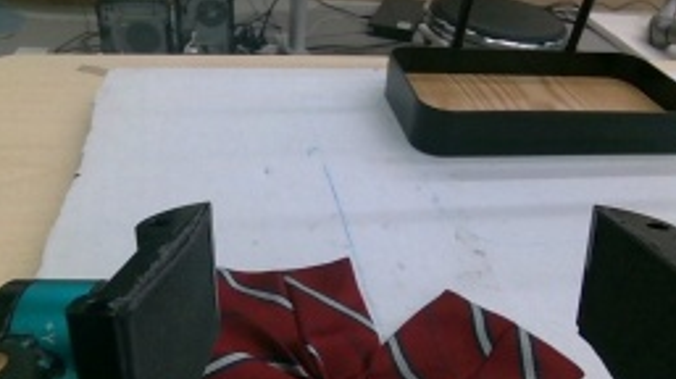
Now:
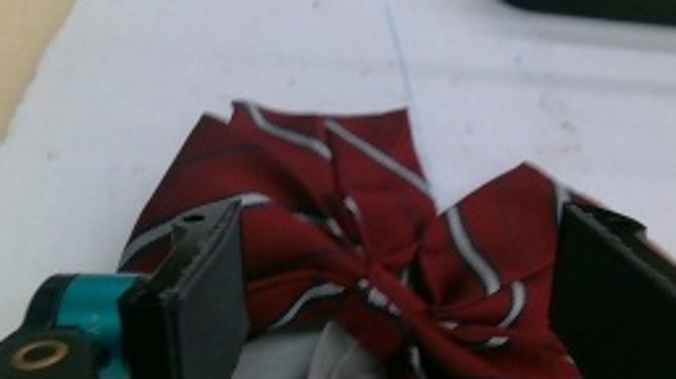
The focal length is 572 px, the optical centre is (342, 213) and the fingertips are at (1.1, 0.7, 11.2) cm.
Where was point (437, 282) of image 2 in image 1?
out of view
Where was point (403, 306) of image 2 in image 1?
out of view
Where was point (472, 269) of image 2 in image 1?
out of view
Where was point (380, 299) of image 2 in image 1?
out of view
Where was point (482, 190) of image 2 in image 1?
[415, 318]
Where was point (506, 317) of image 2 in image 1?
out of view
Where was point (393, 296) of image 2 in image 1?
out of view
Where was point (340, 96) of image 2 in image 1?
[295, 251]
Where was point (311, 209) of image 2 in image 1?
[281, 357]
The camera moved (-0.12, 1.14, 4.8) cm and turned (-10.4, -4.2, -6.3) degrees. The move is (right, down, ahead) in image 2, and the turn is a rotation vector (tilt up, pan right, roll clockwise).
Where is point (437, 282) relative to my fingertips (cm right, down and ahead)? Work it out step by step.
In image 1: out of view, so can't triangulate
Estimated depth ≈ 14.1 cm
Right of the camera = (x − centre x) × depth / focal length = (437 − 342) × 14.1 / 572 = 2.3 cm
Down from the camera = (y − centre y) × depth / focal length = (282 − 213) × 14.1 / 572 = 1.7 cm
Offset = (right, down, depth) − fingertips = (2.3, 1.7, 14.1) − (1.1, 0.7, 11.2) = (1.2, 1.0, 2.9) cm
Between the fingers? no
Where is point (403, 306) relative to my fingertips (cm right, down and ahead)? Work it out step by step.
In image 1: out of view, so can't triangulate
Estimated depth ≈ 12.6 cm
Right of the camera = (x − centre x) × depth / focal length = (403 − 342) × 12.6 / 572 = 1.3 cm
Down from the camera = (y − centre y) × depth / focal length = (306 − 213) × 12.6 / 572 = 2.0 cm
Offset = (right, down, depth) − fingertips = (1.3, 2.0, 12.6) − (1.1, 0.7, 11.2) = (0.2, 1.3, 1.4) cm
Between the fingers? maybe
